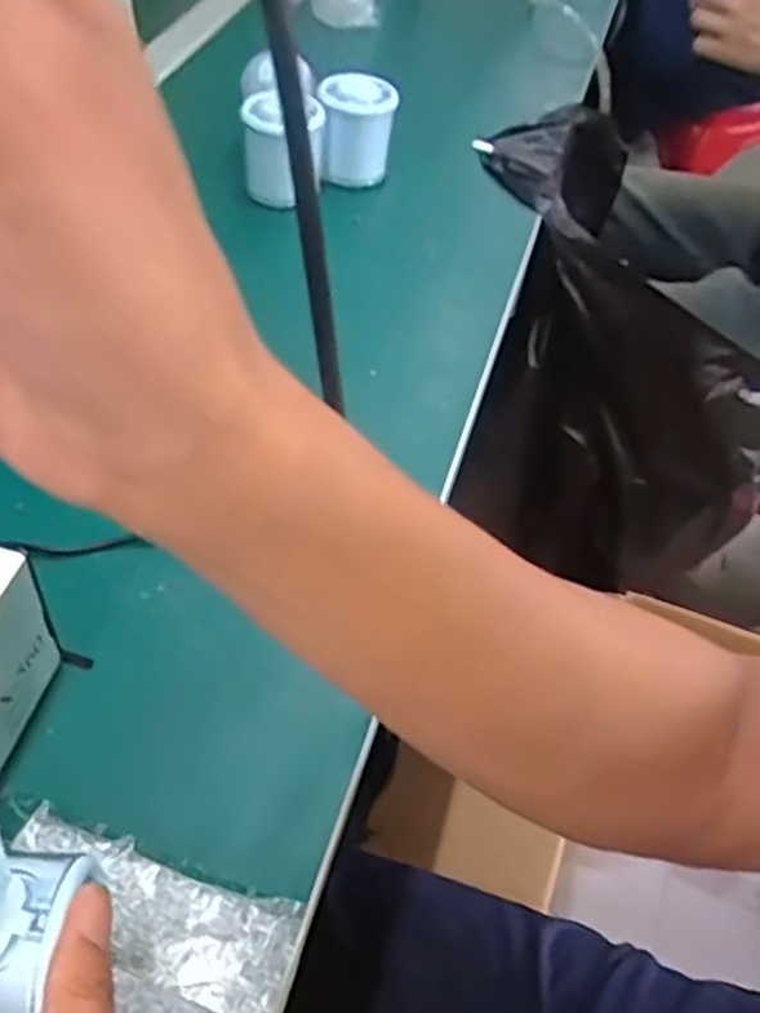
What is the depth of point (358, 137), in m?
0.591
